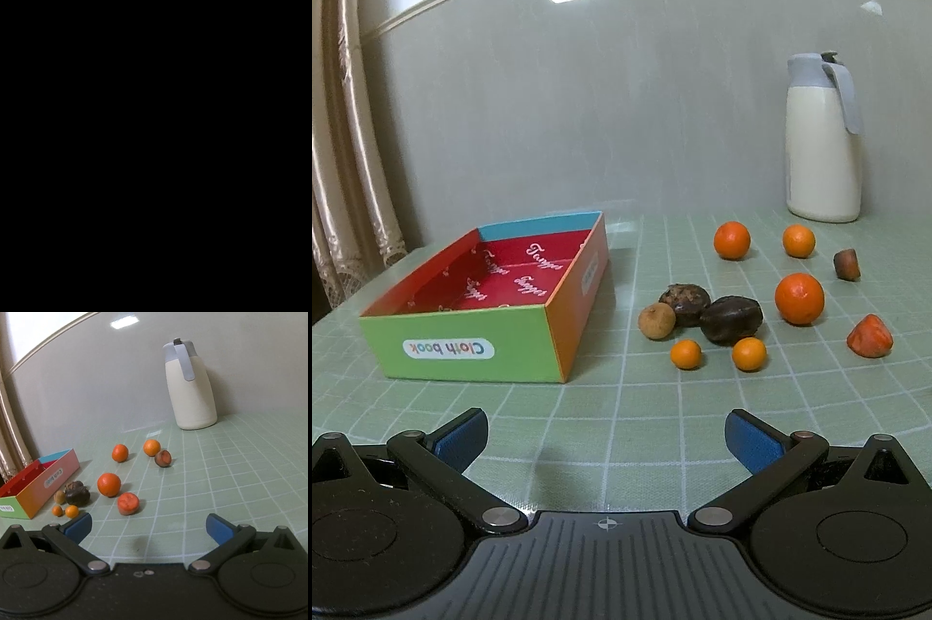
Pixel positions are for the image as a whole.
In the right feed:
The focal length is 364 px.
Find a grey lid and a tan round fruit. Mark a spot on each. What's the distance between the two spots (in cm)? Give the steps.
Grey lid: pixel (807, 71), depth ≈ 36.1 cm
Tan round fruit: pixel (657, 319), depth ≈ 25.0 cm
Difference in the image plane ≈ 43.2 cm
Depth difference = 36.1 - 25.0 = 11.1 cm
Straight-line distance = sqrt(difference in the image plane^2 + depth difference^2) = sqrt(43.2^2 + 11.1^2) = 44.6 cm
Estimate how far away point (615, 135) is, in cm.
56.1
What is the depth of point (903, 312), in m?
0.234
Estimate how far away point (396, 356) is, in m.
0.241
